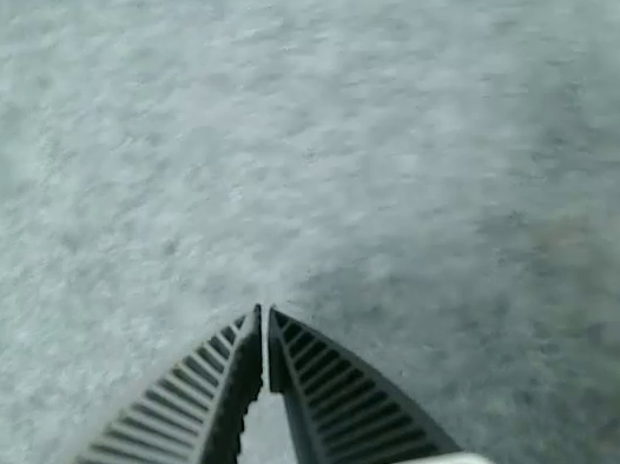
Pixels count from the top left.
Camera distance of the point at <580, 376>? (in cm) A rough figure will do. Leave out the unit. 14
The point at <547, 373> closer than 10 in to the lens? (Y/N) Y
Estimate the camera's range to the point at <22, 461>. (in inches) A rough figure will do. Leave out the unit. 6
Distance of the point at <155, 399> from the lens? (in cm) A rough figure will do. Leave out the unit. 9
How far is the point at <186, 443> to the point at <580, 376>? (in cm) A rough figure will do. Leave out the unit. 11
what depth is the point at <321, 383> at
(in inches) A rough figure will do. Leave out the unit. 4
